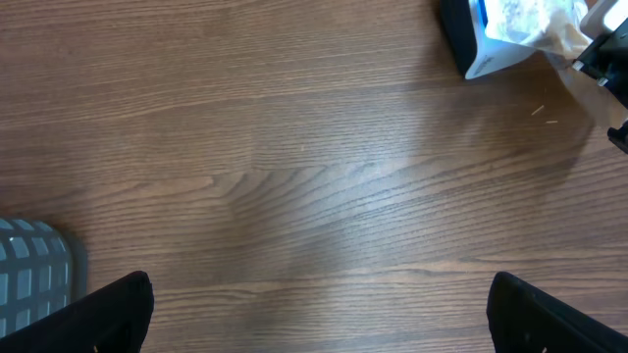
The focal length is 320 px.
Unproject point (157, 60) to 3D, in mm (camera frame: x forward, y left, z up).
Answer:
(383, 192, 142)

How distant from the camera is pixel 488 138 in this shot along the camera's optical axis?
0.375 meters

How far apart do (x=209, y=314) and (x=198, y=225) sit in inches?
3.87

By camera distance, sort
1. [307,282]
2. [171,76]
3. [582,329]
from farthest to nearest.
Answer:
[171,76] → [307,282] → [582,329]

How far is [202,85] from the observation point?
0.380m

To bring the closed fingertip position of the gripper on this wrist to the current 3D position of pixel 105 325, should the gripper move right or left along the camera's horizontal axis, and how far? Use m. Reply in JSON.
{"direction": "left", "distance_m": 0.049}

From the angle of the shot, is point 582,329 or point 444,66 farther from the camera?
point 444,66

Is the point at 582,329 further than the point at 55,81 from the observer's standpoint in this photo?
No

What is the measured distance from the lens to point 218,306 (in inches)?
13.74

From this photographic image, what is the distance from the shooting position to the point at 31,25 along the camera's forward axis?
0.388 m

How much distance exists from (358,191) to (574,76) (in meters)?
0.233

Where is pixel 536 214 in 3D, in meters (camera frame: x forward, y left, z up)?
(0.364, -0.254, -0.042)

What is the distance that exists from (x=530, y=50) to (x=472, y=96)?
0.074 metres

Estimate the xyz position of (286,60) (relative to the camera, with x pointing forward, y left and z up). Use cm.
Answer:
(38.4, 3.6, 14.2)

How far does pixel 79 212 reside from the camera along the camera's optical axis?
36.0 cm

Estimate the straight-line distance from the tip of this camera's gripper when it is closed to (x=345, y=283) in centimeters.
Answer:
27.3

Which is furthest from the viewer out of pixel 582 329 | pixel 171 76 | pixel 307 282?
pixel 171 76

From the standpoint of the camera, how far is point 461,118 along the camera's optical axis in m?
0.377

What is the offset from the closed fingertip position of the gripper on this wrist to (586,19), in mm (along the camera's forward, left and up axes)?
(103, -171, 133)

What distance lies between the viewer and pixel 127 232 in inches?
14.09

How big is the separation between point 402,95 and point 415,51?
0.194ft

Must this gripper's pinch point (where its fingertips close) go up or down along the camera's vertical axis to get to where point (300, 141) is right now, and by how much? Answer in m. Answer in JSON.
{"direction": "up", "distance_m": 0.076}

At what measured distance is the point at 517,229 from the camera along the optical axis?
0.362 metres

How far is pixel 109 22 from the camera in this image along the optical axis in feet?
1.276

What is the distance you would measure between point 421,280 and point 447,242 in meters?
0.053

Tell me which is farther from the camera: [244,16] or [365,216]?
[244,16]

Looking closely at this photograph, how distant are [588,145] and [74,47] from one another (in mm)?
631
